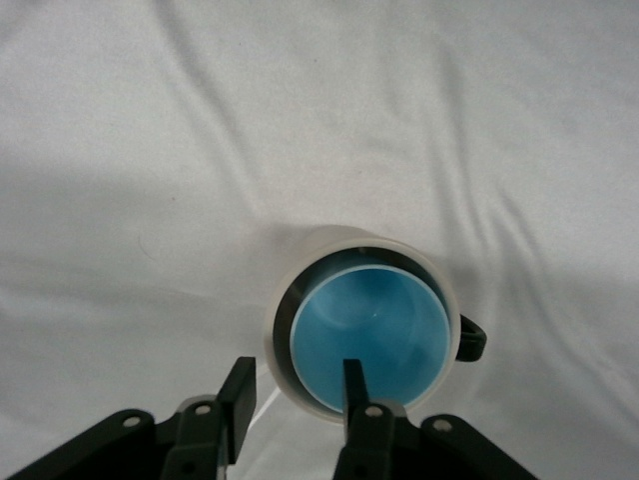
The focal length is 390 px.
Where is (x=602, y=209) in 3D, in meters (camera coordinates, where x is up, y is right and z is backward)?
(0.025, 0.200, -0.274)

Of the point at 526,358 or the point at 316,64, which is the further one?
the point at 526,358

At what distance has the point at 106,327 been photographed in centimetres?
25.6

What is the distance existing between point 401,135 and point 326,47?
7.3cm

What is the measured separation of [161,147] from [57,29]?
0.09 m

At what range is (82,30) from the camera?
0.23m

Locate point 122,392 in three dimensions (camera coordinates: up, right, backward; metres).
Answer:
(-0.102, -0.137, -0.263)

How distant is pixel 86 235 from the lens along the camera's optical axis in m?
0.25

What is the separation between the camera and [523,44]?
25.1cm

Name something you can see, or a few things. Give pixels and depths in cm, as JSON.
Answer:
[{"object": "blue cup", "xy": [369, 335], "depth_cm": 24.4}]

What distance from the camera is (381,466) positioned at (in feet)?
0.28

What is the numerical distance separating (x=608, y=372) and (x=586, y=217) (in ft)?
0.41

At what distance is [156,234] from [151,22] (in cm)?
12.8

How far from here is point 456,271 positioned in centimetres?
27.2

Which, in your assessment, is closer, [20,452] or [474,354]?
[474,354]

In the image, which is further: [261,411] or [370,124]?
[261,411]

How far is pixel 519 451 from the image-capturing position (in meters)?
0.30

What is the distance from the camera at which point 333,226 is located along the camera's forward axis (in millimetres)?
259
